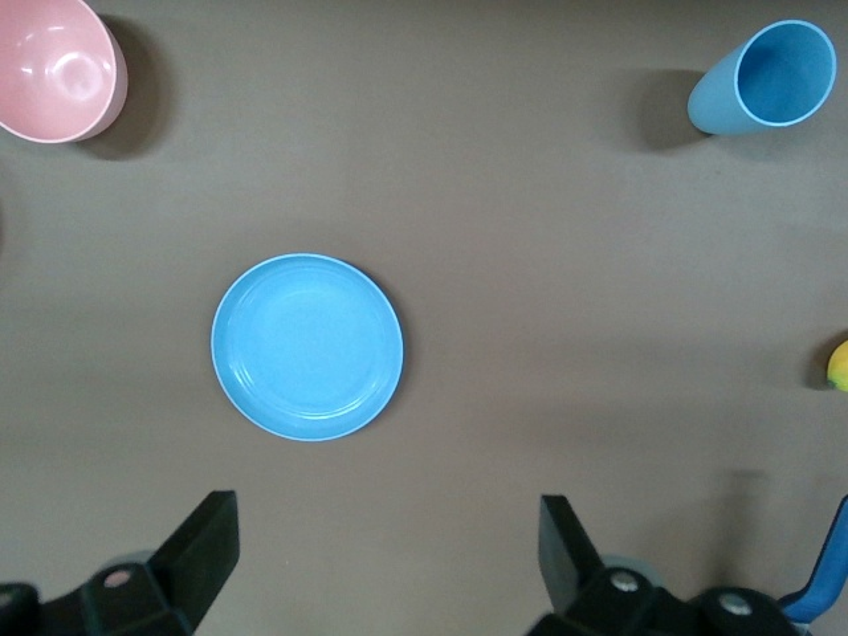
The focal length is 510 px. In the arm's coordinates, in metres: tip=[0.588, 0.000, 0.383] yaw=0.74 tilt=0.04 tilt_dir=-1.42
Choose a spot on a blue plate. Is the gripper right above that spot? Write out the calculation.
Blue plate: pixel (308, 343)
Where the gripper would land: (422, 321)
Gap right in the image: about -0.121 m
Gap up in the image: about -0.022 m
Image right, in the arm's axes = (cos(yaw), sin(yaw)) = (cos(0.74), sin(0.74)) = (0.738, 0.674)
Image up, in the arm's axes = (-sin(yaw), cos(yaw)) = (-0.674, 0.738)
Move = gap right * image right + gap up * image up = -0.121 * (0.738, 0.674) + (-0.022) * (-0.674, 0.738) = (-0.074, -0.098) m
Target = tip + move = (0.588, 0.000) + (-0.074, -0.098) = (0.514, -0.098) m
Distance to move = sqrt((-0.074)^2 + (-0.098)^2) = 0.123 m
Lined up (within 0.02 m)? 0.123 >= 0.02, so no
